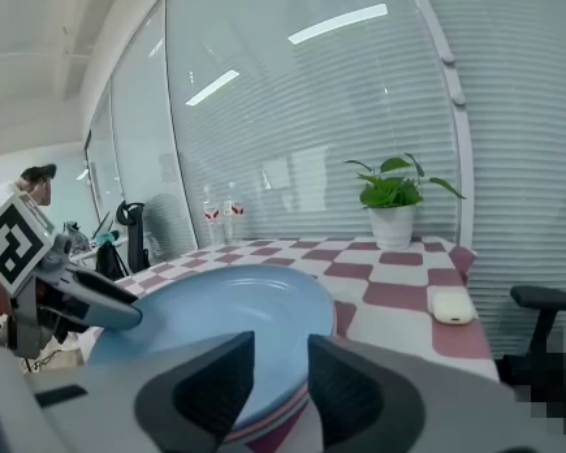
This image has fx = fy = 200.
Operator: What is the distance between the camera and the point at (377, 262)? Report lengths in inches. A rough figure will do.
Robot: Approx. 14 in.
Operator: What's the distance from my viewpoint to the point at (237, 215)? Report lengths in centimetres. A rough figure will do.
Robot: Approx. 70 cm.
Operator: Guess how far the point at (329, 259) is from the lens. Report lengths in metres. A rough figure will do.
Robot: Approx. 0.42 m.
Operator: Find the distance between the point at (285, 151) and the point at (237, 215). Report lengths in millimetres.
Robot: Approx. 279 mm.
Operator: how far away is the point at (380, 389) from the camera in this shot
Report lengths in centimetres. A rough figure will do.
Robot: Approx. 5 cm.
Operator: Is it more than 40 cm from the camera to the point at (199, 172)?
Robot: Yes.
